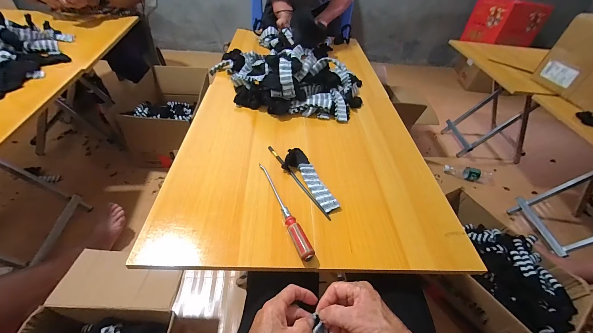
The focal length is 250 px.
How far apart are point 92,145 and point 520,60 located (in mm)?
2117

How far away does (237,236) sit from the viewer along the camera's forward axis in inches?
17.55

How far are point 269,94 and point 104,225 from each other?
71.1 cm

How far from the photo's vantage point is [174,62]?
6.568 ft

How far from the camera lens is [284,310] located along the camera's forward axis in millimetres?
329

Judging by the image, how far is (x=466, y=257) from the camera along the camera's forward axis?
451 millimetres

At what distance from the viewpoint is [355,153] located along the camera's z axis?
0.637 metres

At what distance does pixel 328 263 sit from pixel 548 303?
0.782m

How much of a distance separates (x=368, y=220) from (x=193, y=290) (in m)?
0.676

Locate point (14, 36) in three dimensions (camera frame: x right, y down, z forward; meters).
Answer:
(-0.912, -0.420, 0.820)

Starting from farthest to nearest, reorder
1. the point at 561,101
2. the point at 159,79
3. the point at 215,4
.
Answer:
1. the point at 215,4
2. the point at 159,79
3. the point at 561,101

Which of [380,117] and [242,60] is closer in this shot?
[380,117]

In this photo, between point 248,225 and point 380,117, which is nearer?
point 248,225

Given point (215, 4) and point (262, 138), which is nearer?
point (262, 138)

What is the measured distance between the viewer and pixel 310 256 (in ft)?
1.325

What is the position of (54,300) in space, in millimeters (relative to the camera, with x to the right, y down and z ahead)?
(-542, 301, 569)

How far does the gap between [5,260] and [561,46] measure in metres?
1.982

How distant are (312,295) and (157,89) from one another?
57.68 inches

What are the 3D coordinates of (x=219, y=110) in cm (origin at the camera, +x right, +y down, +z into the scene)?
(-21.7, -15.7, 71.3)

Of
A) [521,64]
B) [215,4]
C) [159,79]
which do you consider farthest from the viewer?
[215,4]

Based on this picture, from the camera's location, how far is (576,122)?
0.900 meters

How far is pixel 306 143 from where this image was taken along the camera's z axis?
2.114ft

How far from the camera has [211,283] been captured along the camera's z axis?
0.876m
